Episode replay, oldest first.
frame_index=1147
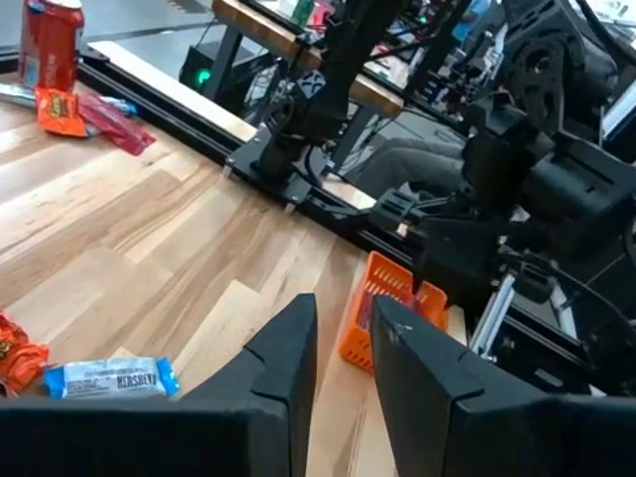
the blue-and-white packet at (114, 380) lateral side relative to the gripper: left
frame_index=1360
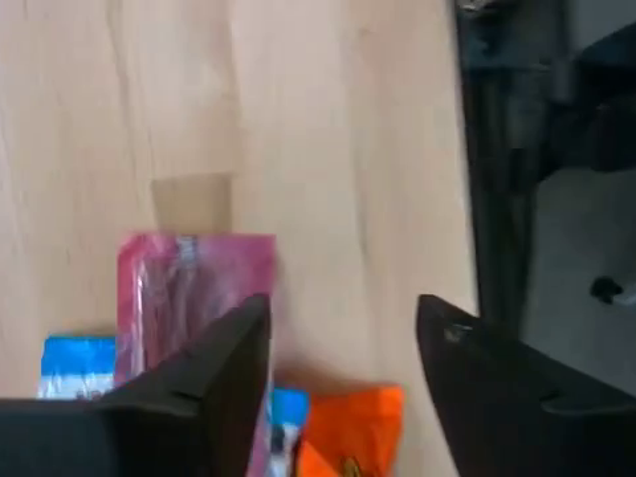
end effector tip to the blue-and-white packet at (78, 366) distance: 11.1 cm
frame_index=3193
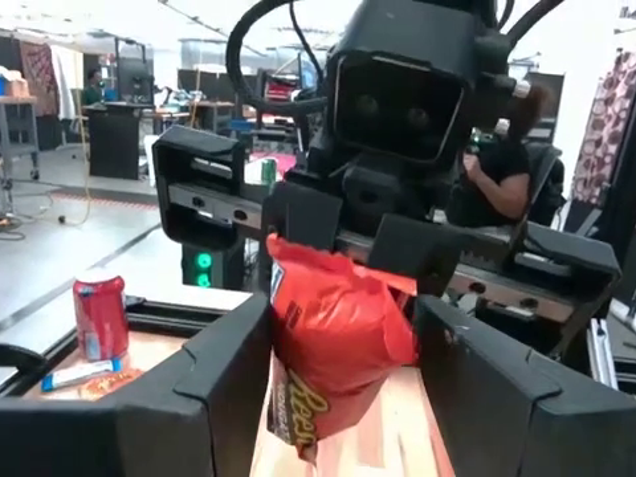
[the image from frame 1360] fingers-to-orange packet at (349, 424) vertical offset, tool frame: down: 7.2 cm
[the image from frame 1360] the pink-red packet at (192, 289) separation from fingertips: 8.2 cm
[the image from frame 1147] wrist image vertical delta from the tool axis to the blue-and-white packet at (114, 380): down: 15.0 cm
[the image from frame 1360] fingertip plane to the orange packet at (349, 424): 4.0 cm
